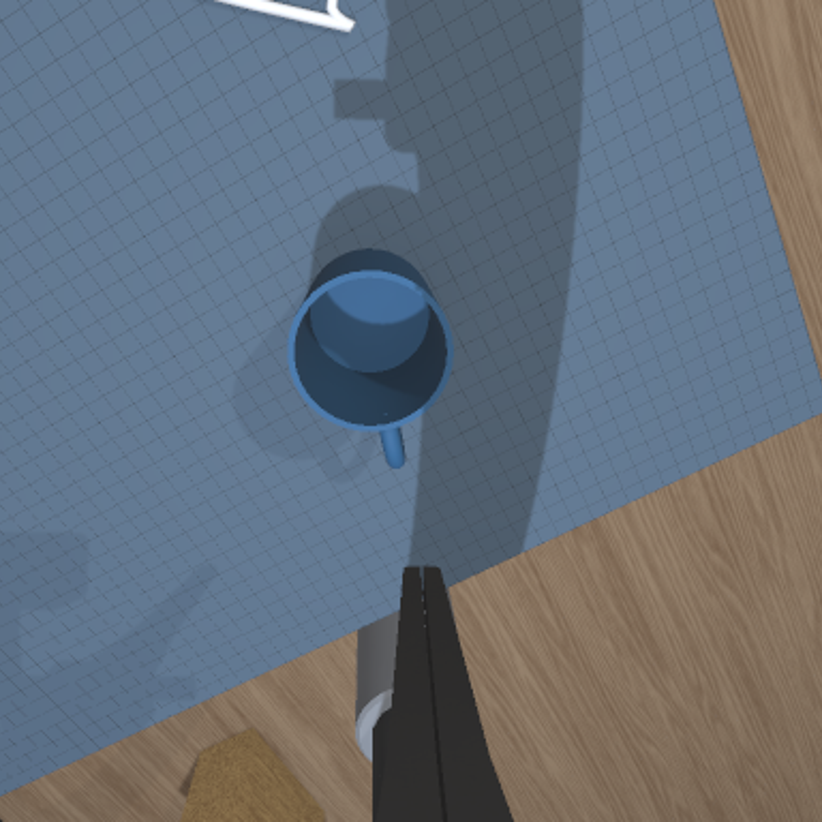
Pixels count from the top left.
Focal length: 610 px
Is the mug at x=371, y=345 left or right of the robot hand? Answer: For the mug at x=371, y=345, it's left.
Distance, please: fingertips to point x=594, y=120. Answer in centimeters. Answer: 27.9 cm.
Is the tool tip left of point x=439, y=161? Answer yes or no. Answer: yes
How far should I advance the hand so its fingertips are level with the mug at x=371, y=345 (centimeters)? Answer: Looks like 22.0 cm.
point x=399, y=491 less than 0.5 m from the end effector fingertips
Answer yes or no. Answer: yes
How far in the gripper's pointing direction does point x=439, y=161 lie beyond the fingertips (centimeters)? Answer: Approx. 22.6 cm.
